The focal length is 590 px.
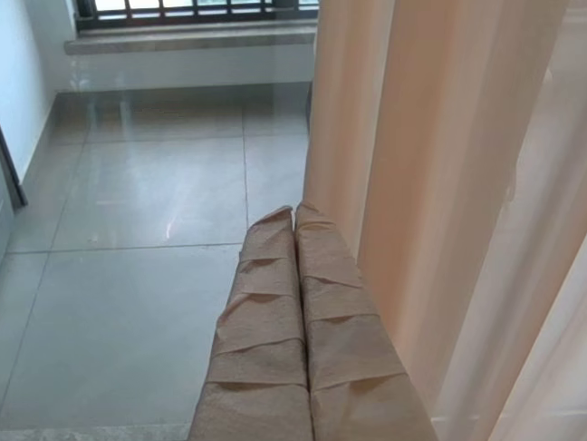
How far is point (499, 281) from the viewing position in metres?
0.623

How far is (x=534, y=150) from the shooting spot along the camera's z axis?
52.1 cm

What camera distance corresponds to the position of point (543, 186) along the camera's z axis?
54.3 centimetres

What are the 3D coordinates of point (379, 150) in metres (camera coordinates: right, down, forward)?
(0.067, -0.056, 0.482)

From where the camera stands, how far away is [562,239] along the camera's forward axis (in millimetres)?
563

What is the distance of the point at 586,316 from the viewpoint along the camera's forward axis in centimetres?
70.7

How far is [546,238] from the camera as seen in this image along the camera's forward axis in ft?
1.878

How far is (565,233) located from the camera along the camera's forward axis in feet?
1.829

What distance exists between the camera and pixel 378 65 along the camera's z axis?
0.435 meters

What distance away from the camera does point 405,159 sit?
49.4 cm
